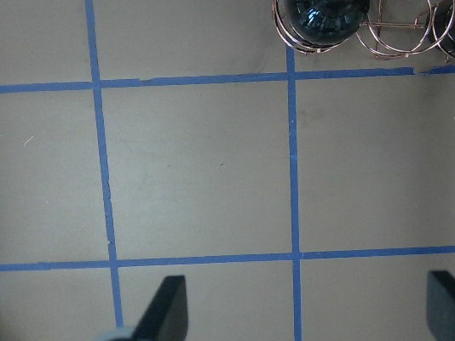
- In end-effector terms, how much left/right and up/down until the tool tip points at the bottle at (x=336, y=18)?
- Pointing the fingers straight at the bottle at (x=336, y=18) calls for a shift of 3.6 centimeters to the right and 13.8 centimeters up.
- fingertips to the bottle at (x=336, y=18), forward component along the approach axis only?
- The along-axis distance from the fingertips to the bottle at (x=336, y=18) works out to 16.3 centimeters.
